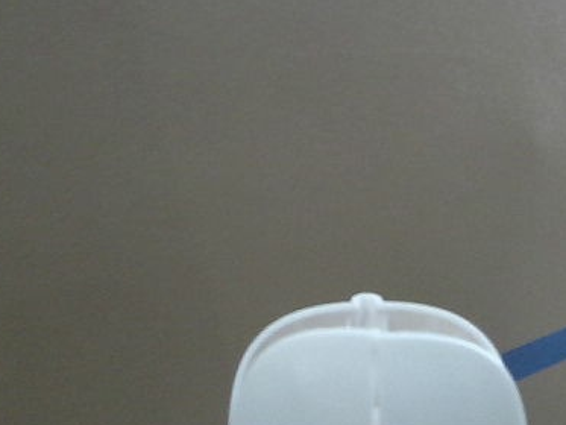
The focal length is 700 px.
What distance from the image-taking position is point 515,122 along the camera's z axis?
0.817ft

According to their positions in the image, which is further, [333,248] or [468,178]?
[468,178]

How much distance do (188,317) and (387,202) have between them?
0.073 m

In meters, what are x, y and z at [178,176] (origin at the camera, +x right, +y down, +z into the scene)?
(-0.030, -0.010, 0.203)

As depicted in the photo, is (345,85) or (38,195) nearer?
(38,195)

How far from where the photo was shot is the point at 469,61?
9.67 inches

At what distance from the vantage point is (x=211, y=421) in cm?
20.1

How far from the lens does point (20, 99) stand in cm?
19.1

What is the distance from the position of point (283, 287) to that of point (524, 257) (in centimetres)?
8.9

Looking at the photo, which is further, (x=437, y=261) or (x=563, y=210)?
(x=563, y=210)

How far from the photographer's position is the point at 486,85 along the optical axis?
0.247 meters

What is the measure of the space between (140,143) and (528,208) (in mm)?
136

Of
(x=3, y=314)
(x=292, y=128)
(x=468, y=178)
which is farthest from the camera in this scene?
(x=468, y=178)

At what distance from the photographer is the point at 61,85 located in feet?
0.637

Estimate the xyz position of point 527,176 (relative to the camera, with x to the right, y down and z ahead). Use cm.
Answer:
(8.7, -1.3, 24.7)

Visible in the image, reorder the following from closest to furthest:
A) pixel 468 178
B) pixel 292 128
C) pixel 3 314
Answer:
pixel 3 314 < pixel 292 128 < pixel 468 178

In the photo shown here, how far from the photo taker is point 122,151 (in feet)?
0.650

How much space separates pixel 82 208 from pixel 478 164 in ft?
0.431

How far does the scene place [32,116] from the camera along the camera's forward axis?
0.191 m

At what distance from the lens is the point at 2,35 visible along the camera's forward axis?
0.191m

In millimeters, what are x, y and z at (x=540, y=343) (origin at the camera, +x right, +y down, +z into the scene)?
(88, 45, 240)

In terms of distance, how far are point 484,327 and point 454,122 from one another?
7.0 centimetres

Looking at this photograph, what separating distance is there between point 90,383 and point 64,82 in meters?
0.081
